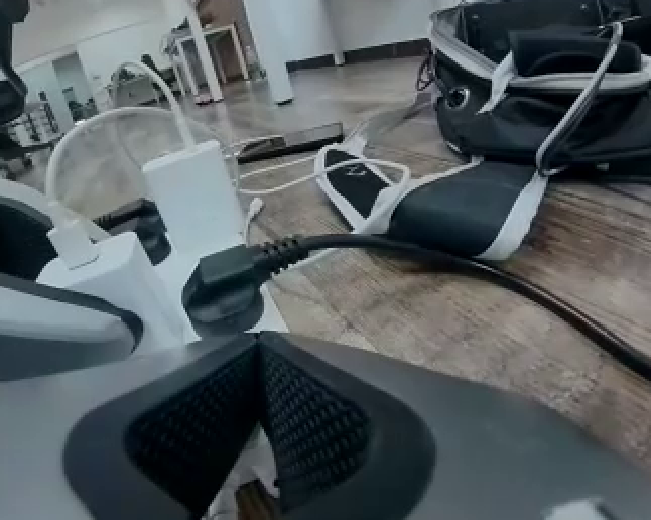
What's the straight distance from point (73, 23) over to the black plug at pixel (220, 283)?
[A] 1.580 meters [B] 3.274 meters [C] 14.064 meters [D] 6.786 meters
[D]
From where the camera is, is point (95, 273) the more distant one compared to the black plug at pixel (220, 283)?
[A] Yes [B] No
[B]
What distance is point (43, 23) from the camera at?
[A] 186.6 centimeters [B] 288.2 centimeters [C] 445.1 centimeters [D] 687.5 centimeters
[B]
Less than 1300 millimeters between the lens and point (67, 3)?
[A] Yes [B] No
[B]
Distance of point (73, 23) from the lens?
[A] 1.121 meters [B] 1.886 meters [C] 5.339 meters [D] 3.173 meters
[D]
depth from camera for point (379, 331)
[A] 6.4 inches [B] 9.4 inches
[A]
